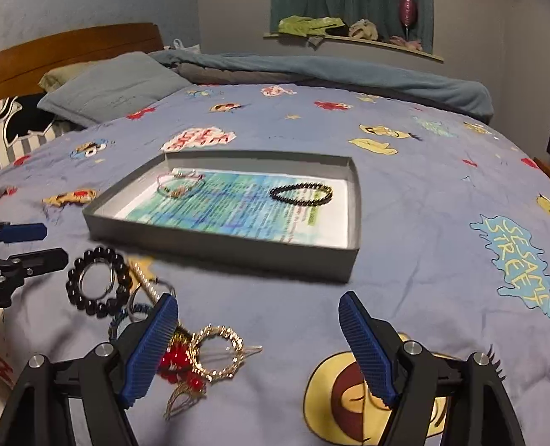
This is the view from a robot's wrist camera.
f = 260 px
Operator: What's the depth of the surface at (187, 324) in this frame?
[A] 7 inches
[B] 4 inches
[C] 2 inches
[D] 14 inches
Robot: A
Operator: depth of the surface at (252, 217)
[A] 11 inches
[B] 20 inches
[C] 37 inches
[D] 67 inches
Robot: A
Operator: How far apart are the surface at (376, 96) and the surface at (448, 304) in real space, point to point?
[A] 5 inches
[B] 21 inches
[C] 10 inches
[D] 43 inches
Robot: D
Operator: How far away from the viewer does the surface at (334, 125) sit?
[A] 23 inches
[B] 40 inches
Robot: A
Operator: Give the depth of the surface at (316, 14) relative to the camera.
[A] 163 inches
[B] 39 inches
[C] 80 inches
[D] 19 inches
Robot: C
Operator: Say the depth of the surface at (376, 96).
[A] 63 inches
[B] 39 inches
[C] 25 inches
[D] 15 inches
Robot: B
Operator: Can you tell how far the surface at (282, 376) is from the camera?
[A] 4 inches
[B] 6 inches
Robot: B
Operator: Give me the range from the camera to the surface at (448, 304).
[A] 7 inches
[B] 3 inches
Robot: A
